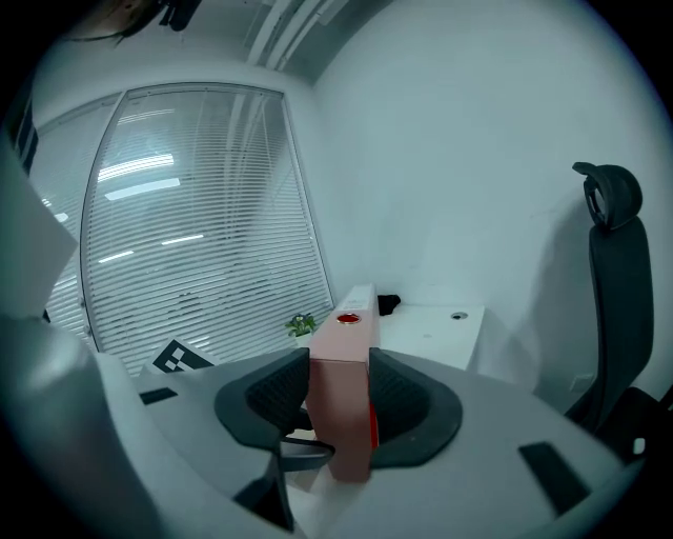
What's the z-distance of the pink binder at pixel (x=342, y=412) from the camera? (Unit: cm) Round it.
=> Approx. 11 cm.
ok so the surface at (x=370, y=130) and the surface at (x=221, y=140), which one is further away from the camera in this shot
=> The surface at (x=370, y=130).
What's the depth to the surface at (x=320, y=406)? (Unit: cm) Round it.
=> Approx. 11 cm.
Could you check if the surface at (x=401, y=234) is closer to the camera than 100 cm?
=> Yes.
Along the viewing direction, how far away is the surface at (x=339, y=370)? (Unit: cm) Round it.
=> Approx. 10 cm.
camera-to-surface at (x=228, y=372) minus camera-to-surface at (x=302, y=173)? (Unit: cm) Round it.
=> Approx. -75 cm.
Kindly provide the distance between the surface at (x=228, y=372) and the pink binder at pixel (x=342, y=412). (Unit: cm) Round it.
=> Approx. 10 cm.
